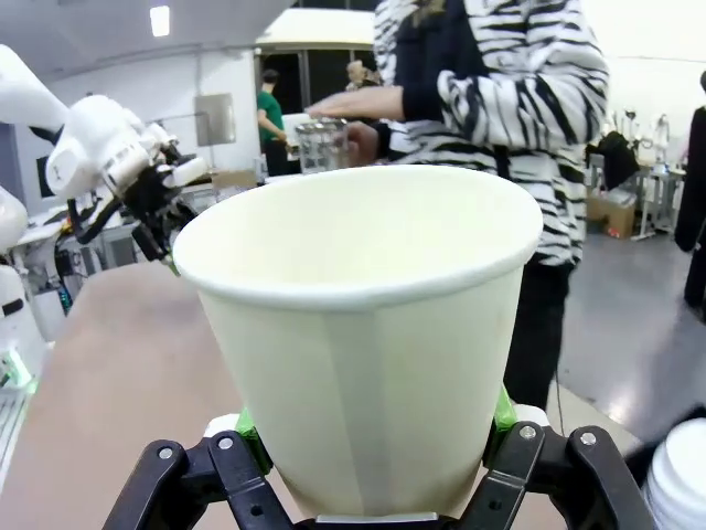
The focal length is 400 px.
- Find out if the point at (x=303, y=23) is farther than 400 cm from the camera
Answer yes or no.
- yes
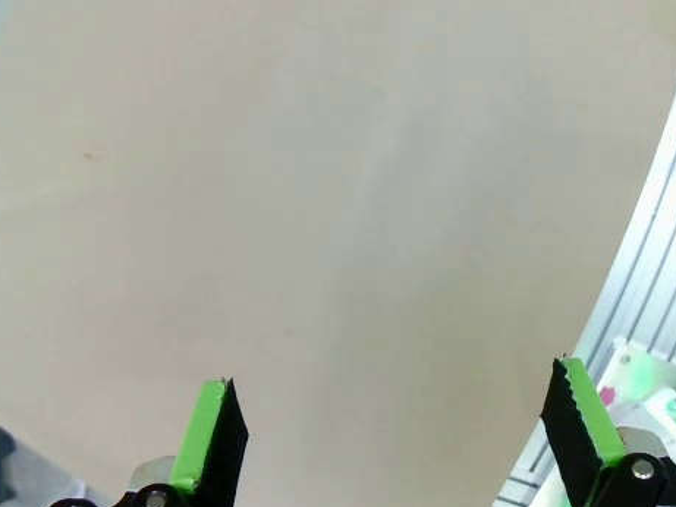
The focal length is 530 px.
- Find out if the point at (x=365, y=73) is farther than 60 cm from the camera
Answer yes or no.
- no
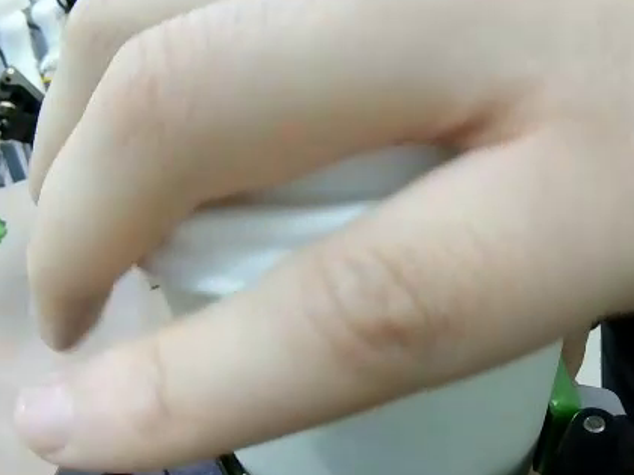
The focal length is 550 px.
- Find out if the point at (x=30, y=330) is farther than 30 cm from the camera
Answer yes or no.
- yes
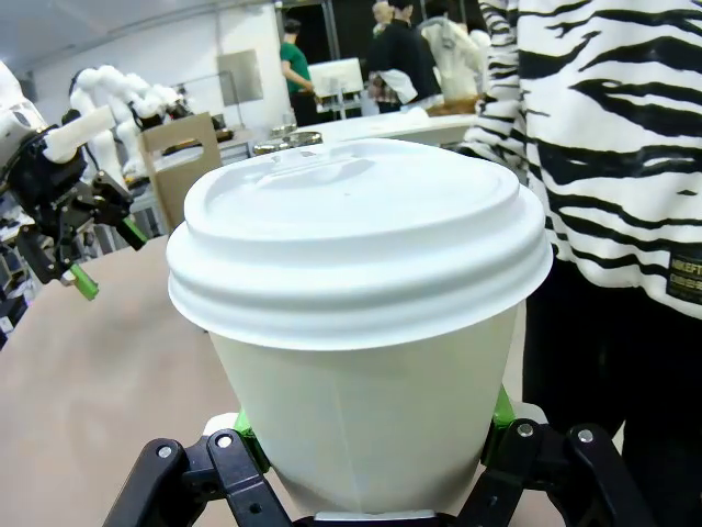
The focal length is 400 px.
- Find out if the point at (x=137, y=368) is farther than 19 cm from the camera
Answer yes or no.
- yes
